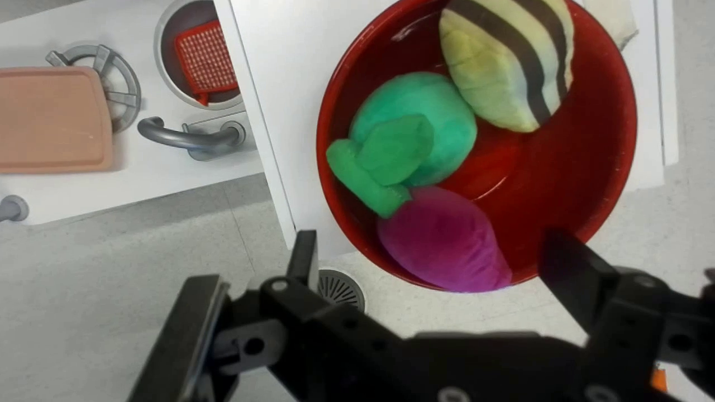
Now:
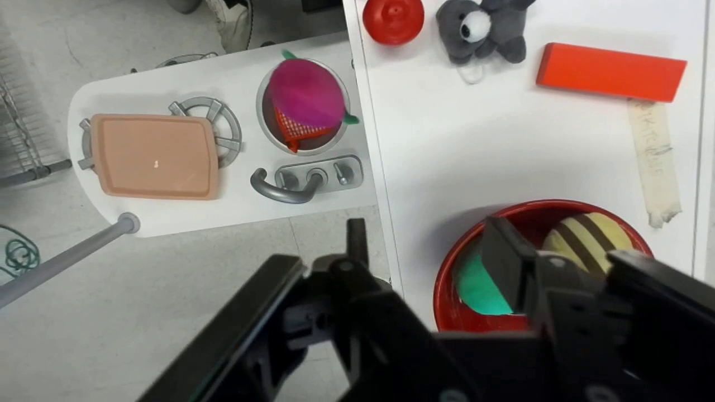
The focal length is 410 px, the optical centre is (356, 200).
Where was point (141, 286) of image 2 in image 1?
[69, 303]
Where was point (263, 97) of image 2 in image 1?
[161, 41]
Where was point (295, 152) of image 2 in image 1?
[205, 105]
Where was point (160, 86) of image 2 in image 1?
[35, 35]
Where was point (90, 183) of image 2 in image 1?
out of view
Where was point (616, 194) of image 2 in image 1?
hidden
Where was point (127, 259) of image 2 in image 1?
[51, 274]
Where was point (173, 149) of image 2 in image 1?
[56, 109]
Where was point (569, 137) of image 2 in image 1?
out of view
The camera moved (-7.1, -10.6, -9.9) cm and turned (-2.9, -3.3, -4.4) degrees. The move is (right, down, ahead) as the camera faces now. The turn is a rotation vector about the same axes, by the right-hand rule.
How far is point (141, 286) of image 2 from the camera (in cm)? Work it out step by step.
Match in image 1: (69, 303)
Lens distortion: small
Without the rotation = (69, 303) rotated by (2.9, 3.3, 4.4) degrees = (100, 258)
Shift in x = 100 − 141 = -41 px
Pixels from centre = 100 − 356 = -256 px
Depth = (focal length × move right − pixels from centre × move ahead) / shift = (410 × (-7.1) − (-256) × (-9.9)) / (-41) = (-2911 − 2534.4) / (-41) = -5445.4 / (-41) = 132.8 cm
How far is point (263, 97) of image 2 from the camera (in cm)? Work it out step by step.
Match in image 1: (161, 41)
Lens distortion: small
Without the rotation = (161, 41) rotated by (2.9, 3.3, 4.4) degrees = (199, 7)
Shift in y = 7 − 97 = -90 px
Pixels from centre = 7 − 200 = -193 px
Depth = (focal length × move down − pixels from centre × move ahead) / shift = (410 × (-10.6) − (-193) × (-9.9)) / (-90) = (-4346 − 1910.7) / (-90) = -6256.7 / (-90) = 69.5 cm
